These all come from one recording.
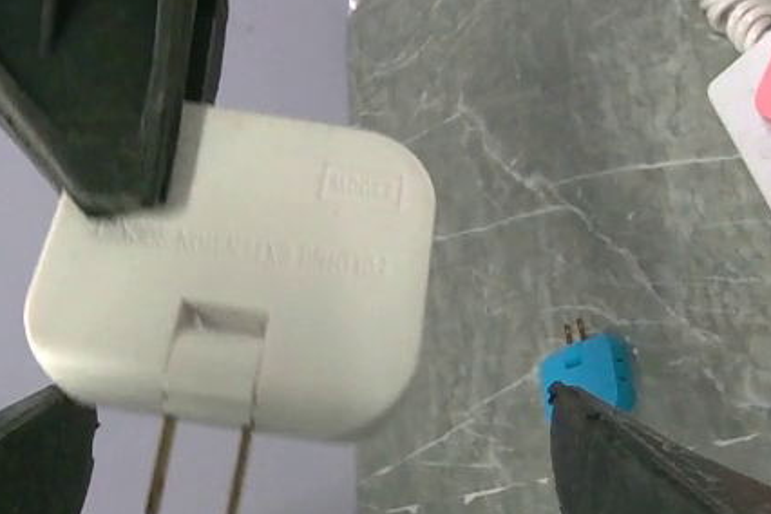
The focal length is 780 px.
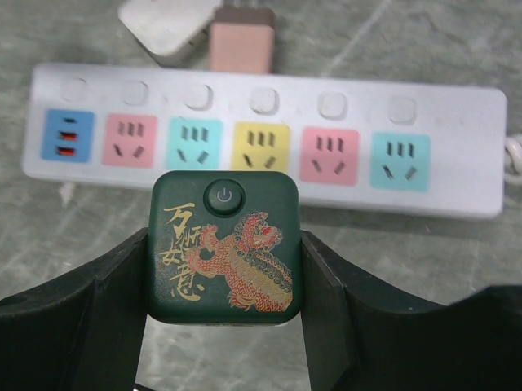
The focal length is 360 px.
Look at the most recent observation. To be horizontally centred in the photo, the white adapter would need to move right.
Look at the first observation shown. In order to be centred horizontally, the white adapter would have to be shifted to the right.
